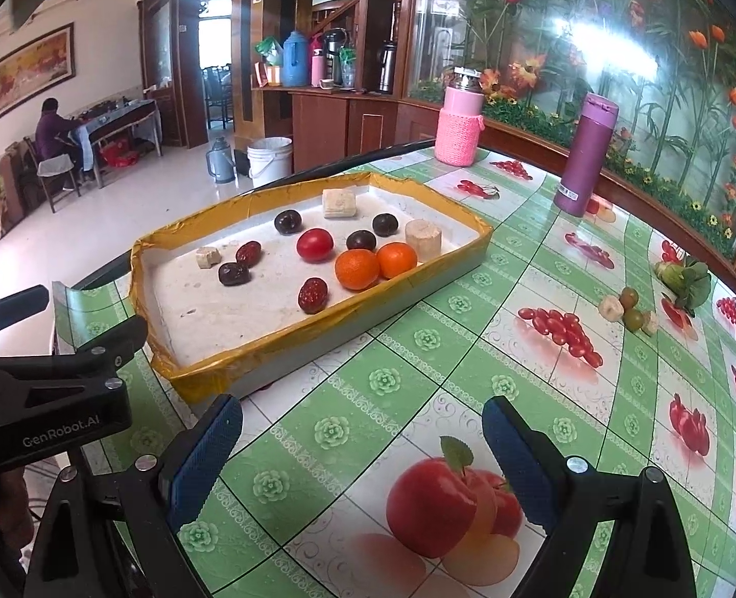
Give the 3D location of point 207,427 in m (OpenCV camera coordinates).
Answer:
(-0.049, 0.039, 0.081)

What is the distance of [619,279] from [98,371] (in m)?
0.509

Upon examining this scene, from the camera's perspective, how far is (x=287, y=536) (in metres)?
0.123

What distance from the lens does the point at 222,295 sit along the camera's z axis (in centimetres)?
24.2

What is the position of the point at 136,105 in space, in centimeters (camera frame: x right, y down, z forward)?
(-242.5, -208.7, 216.0)

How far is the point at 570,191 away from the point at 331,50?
1664mm

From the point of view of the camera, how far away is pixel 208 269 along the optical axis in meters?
0.264

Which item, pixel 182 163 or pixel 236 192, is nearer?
pixel 236 192

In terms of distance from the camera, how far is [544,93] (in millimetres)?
960

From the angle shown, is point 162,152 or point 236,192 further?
point 162,152

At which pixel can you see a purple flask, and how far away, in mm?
(587, 154), 377 mm

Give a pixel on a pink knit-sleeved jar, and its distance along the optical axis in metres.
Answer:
(458,121), 0.462 metres

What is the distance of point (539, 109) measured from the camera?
101.8 cm

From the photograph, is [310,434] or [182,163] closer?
[310,434]

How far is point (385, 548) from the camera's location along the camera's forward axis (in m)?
0.124

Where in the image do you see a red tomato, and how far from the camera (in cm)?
[314, 244], 26.9 cm

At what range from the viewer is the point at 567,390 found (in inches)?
7.94

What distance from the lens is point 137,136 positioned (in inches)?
109.58

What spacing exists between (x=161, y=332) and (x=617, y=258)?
0.568 metres

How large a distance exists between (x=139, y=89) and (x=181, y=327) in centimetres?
518.1
